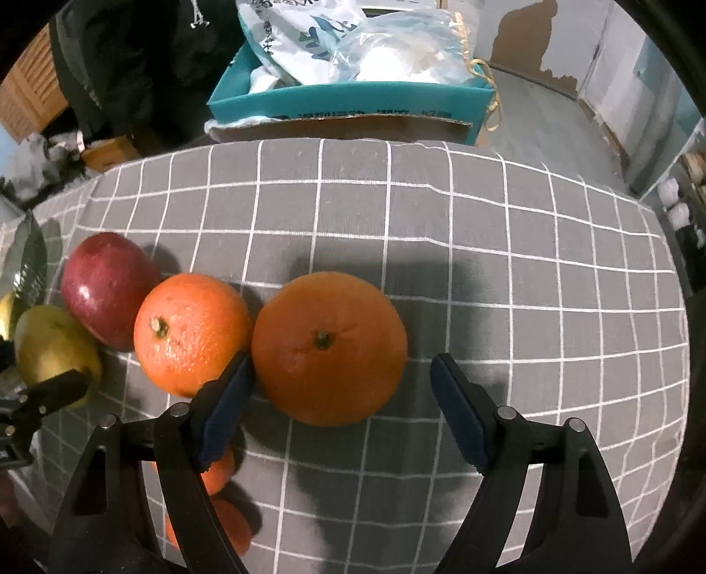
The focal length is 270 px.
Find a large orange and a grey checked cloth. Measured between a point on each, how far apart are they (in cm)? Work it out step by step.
Large orange: at (329, 339), depth ~ 9.1 cm
Grey checked cloth: at (542, 277), depth ~ 13.8 cm
Offset across the image ~ 13.3 cm
Depth offset = 13.8 - 9.1 = 4.7 cm
Distance = sqrt(offset across the image**2 + depth offset**2) = sqrt(13.3**2 + 4.7**2) = 14.1 cm
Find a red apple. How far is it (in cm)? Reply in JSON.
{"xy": [109, 277], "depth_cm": 10.1}
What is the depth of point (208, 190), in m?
0.166
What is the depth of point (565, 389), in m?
0.116
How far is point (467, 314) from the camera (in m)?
0.139
